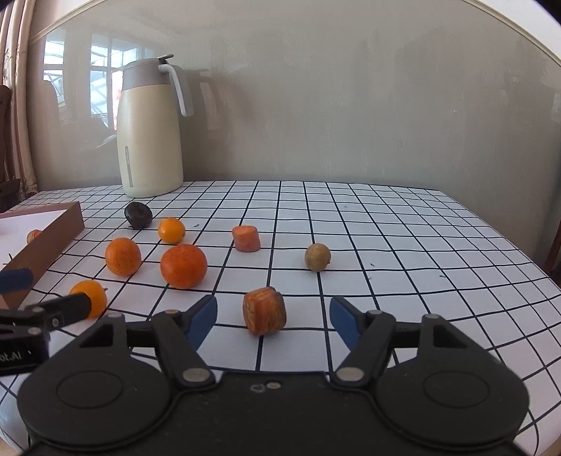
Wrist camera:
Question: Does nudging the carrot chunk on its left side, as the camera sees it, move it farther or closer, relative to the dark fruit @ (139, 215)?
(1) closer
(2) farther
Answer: (2)

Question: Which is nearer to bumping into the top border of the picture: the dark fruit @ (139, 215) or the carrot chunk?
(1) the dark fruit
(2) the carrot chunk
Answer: (1)

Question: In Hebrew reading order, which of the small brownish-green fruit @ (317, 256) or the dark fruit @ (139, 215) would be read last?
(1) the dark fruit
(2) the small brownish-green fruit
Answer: (1)

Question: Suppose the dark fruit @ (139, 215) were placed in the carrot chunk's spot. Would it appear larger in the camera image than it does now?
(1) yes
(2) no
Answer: (1)

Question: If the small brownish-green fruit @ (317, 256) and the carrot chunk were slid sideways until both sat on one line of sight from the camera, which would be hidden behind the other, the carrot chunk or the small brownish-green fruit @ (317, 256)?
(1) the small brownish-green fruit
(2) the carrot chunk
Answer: (1)

